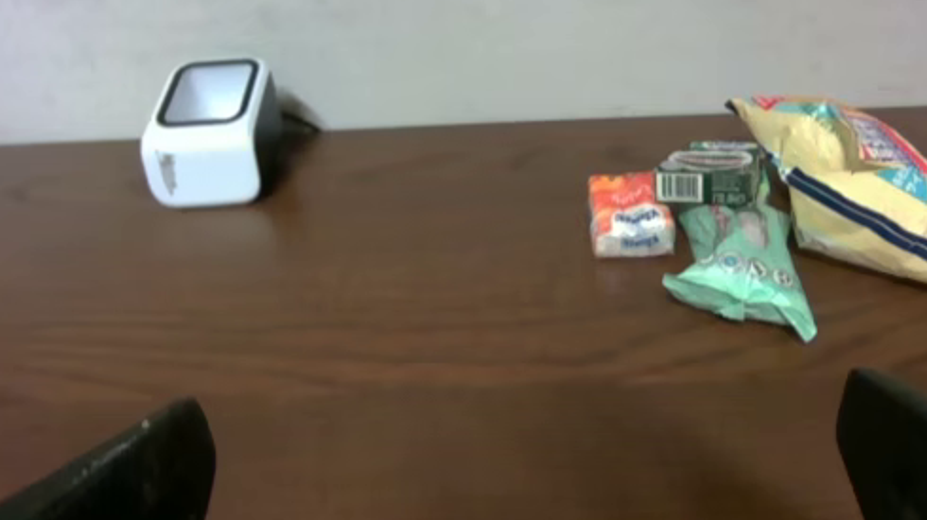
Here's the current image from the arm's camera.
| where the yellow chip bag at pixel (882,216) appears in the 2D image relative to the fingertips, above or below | above |
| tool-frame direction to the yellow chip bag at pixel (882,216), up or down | down |
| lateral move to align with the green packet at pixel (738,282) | right: 4.9 inches |
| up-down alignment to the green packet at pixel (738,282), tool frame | down: 4.0 inches |
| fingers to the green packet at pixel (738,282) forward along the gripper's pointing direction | 8.7 inches |
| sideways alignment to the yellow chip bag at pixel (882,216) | right: 8.3 inches |
